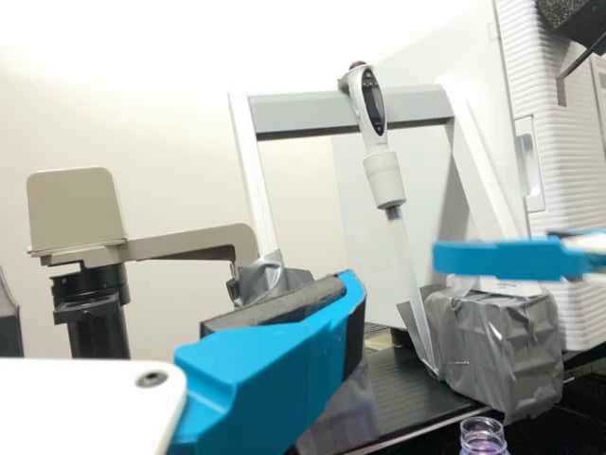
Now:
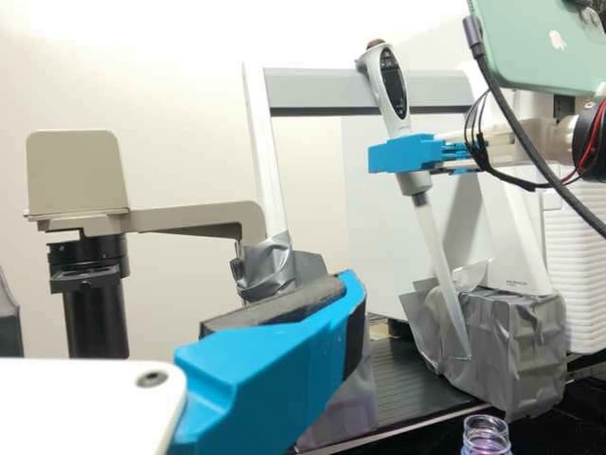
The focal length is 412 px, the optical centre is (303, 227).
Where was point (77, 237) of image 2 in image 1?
[78, 269]
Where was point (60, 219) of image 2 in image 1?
[61, 253]
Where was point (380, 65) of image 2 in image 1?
[361, 85]
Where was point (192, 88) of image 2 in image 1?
[186, 115]
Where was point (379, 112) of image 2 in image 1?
[358, 130]
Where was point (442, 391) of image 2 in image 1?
[444, 396]
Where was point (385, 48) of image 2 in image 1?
[367, 69]
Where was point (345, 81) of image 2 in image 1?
[327, 103]
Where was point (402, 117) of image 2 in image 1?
[380, 133]
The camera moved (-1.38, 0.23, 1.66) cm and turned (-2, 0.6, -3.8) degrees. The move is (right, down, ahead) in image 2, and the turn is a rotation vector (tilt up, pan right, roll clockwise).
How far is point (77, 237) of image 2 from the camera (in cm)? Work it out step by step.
In image 1: (78, 269)
Lens distortion: small
Without the rotation = (78, 269) rotated by (2, -0.6, 3.8) degrees = (71, 240)
Parallax in x = 71 - 77 = -6 px, too small to triangulate
Estimated depth: about 33.4 cm
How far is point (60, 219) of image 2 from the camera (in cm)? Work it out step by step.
In image 1: (61, 253)
Lens distortion: small
Without the rotation = (61, 253) rotated by (2, -0.6, 3.8) degrees = (55, 222)
Parallax in x = 55 - 60 = -5 px, too small to triangulate
Estimated depth: about 32.1 cm
